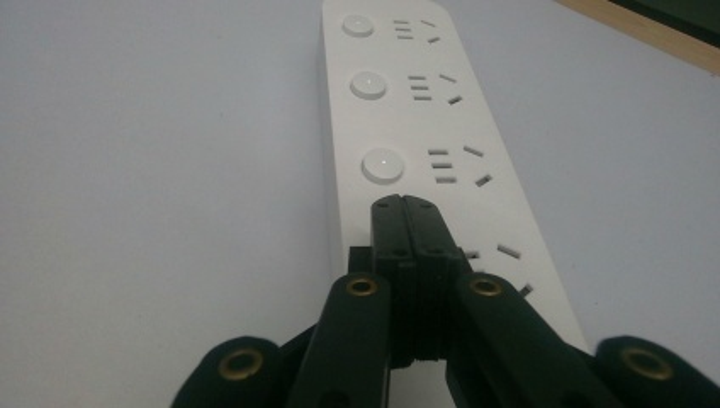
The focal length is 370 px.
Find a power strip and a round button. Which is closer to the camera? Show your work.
Power strip: at (416, 109), depth: about 15.7 cm
Round button: at (382, 164), depth: about 13.5 cm
Comparison: 13.5 < 15.7
Closer: round button
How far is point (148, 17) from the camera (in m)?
0.216
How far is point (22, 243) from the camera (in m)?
0.134
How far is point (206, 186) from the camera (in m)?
0.158
